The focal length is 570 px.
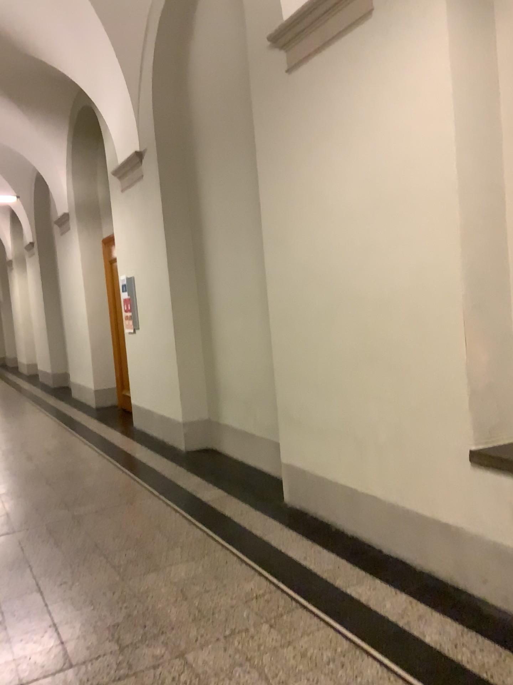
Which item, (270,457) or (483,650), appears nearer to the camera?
(483,650)

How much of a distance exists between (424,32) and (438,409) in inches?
67.7

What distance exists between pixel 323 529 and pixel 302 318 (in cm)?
131

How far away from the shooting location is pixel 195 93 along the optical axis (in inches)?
193

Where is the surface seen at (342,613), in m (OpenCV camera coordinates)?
(0.39, 1.25, 2.57)

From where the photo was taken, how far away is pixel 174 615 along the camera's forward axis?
2650 millimetres

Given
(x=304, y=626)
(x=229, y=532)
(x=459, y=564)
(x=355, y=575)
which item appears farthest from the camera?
(x=229, y=532)

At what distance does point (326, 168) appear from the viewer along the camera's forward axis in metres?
3.25

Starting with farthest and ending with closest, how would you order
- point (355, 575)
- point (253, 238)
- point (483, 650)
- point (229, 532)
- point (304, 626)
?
1. point (253, 238)
2. point (229, 532)
3. point (355, 575)
4. point (304, 626)
5. point (483, 650)

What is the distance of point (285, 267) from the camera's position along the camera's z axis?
12.2 feet

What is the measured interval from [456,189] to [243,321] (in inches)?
98.9

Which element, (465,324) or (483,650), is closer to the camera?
(483,650)

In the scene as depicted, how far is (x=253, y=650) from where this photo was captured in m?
2.34

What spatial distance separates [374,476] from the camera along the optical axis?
3178 mm

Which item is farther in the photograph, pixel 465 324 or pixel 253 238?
pixel 253 238

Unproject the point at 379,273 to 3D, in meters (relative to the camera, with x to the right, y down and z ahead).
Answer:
(0.64, -0.32, 2.96)

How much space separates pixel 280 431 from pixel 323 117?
6.80 feet

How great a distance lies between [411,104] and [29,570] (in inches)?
126

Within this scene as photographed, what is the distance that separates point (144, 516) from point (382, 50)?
3198mm

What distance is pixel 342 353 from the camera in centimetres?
331

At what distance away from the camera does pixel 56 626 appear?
2.64m

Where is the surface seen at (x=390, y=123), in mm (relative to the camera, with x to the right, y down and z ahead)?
(659, -1034, 2789)

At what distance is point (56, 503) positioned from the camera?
4.36 meters
